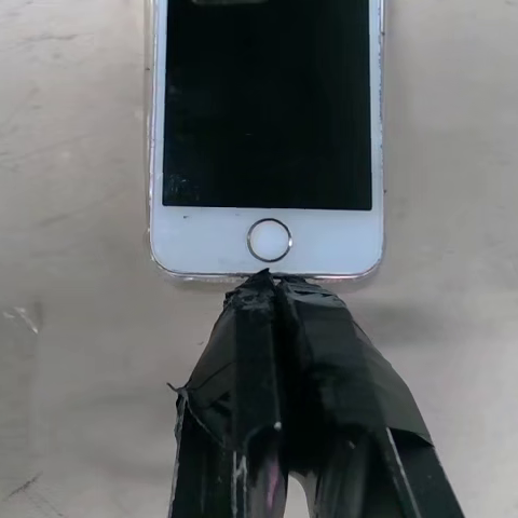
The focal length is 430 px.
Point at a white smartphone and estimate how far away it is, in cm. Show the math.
Position in the image: (266, 116)
Edges: (149, 139), (381, 139)
Span in the image = 381 − 149 = 232 px
Actual span ≈ 5.9 cm
Depth = focal length × actual span / span in the image = 430 × 5.9 / 232 = 10.9 cm
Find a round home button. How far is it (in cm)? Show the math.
Position in the image: (269, 240)
Edges: (253, 224), (284, 256)
Span in the image = √((284 − 253)² + (256 − 224)²) = 45 px
Actual span ≈ 1.1 cm
Depth = focal length × actual span / span in the image = 430 × 1.1 / 45 = 10.5 cm
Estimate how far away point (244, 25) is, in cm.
10.4
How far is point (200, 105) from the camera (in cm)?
10.5
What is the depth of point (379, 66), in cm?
11.1
